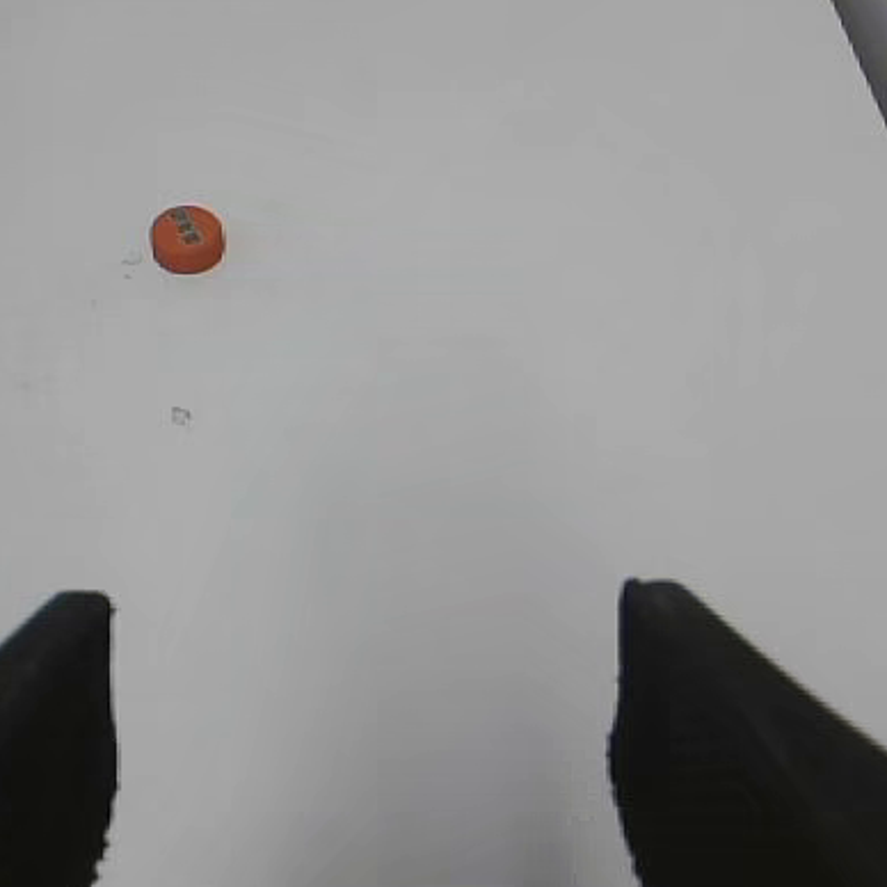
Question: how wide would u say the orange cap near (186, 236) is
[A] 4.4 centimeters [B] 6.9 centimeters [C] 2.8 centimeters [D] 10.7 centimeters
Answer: [C]

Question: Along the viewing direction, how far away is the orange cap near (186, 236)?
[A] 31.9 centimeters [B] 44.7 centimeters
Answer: [B]

